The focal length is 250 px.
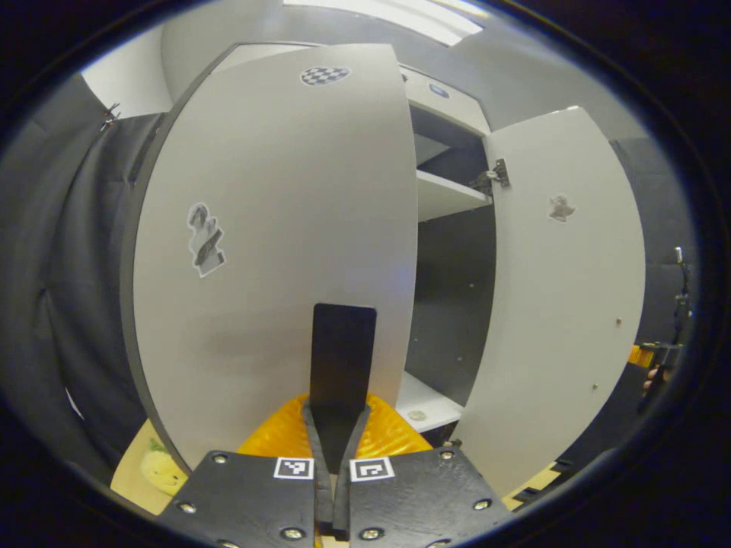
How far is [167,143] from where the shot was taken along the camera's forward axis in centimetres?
12.7

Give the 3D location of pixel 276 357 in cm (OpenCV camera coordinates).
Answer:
(-6.6, 7.3, 16.6)

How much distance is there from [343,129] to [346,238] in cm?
12.7

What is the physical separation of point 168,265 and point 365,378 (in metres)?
0.159

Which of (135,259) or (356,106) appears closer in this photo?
(135,259)

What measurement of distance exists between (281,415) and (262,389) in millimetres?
69

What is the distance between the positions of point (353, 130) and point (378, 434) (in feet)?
0.884

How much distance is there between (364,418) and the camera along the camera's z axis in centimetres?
10.6

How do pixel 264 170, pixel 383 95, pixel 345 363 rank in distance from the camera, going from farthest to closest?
pixel 383 95
pixel 264 170
pixel 345 363

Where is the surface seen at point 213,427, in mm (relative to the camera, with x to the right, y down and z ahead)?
(-124, 152, 138)

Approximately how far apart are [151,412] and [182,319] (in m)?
0.116

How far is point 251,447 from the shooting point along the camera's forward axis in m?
0.072

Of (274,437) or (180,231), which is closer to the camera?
(274,437)

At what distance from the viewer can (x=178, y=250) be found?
137 mm

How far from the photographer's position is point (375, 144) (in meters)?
0.210

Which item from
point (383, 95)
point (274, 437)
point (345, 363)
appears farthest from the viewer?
point (383, 95)

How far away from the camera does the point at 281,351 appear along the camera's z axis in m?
0.168

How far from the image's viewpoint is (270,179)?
0.551ft

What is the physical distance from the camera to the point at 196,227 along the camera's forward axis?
143 mm

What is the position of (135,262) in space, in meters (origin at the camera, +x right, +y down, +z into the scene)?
(-0.170, -0.011, 0.121)

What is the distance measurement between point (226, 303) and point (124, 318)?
0.307 ft

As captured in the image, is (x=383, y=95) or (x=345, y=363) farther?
(x=383, y=95)

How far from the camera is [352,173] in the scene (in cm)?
19.8
